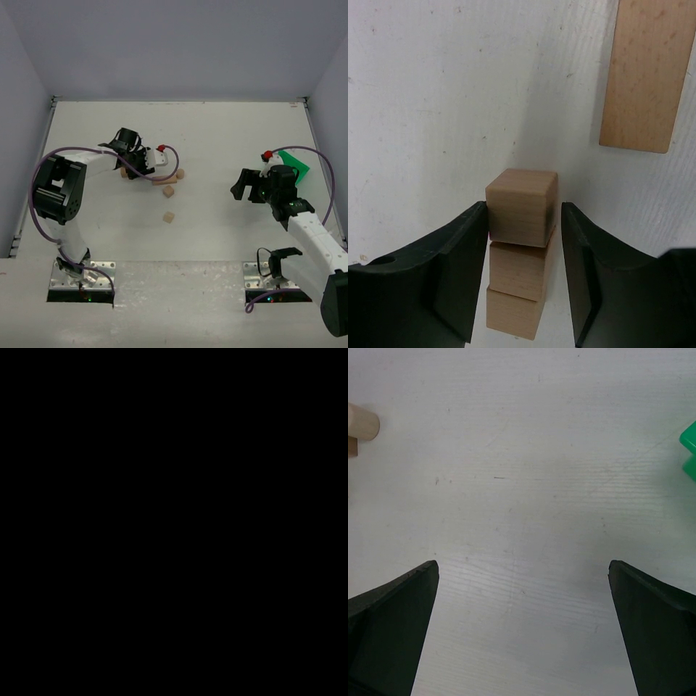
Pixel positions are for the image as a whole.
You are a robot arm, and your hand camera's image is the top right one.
> How much left-right adjustment before the fingers are lined up with the bar at (652,72) in millimeters? Leave out the unit. Count right as positive.
57
> how far till the fingertips are even with the bar at (652,72)
Answer in millimeters. Leave out the unit.
30
